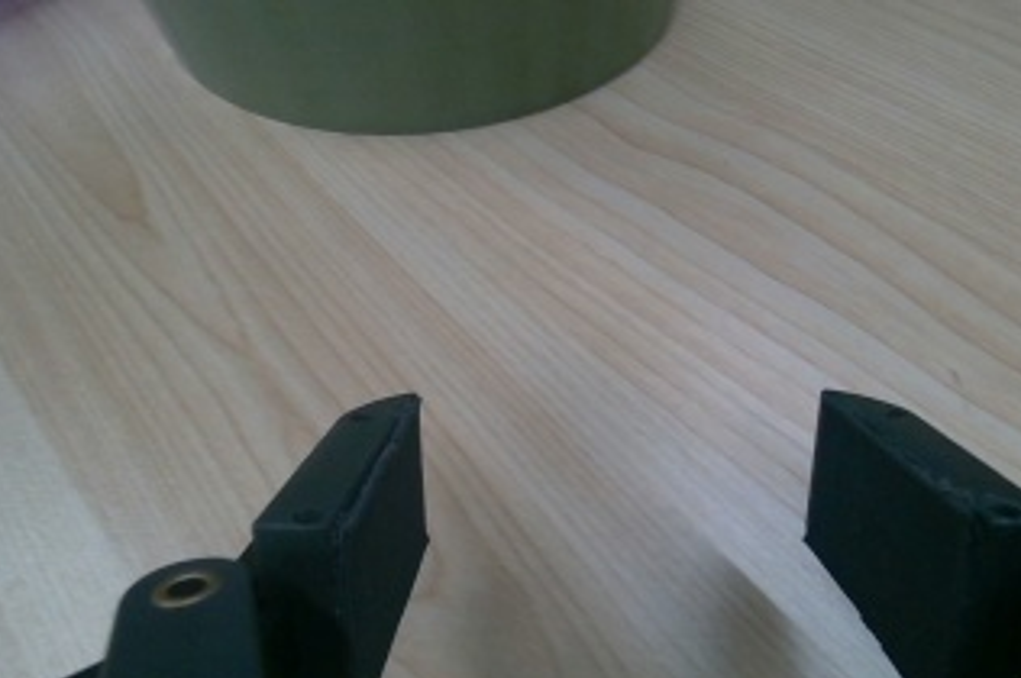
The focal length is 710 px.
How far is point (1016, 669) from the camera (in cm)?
6.8
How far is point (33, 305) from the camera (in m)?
0.152
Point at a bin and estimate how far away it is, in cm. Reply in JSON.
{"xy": [405, 62], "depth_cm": 16.6}
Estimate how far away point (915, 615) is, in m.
0.074
